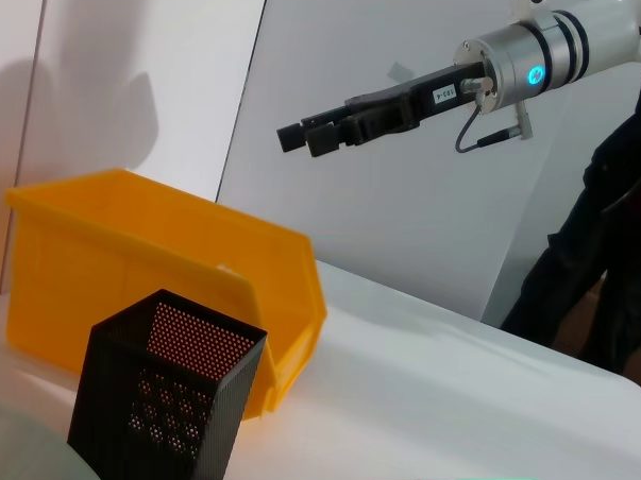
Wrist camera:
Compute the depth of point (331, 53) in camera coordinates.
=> Around 83.7 cm
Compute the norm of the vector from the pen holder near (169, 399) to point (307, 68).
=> Around 60.8 cm
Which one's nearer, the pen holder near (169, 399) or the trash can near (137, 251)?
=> The pen holder
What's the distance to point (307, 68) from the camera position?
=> Around 84.8 cm
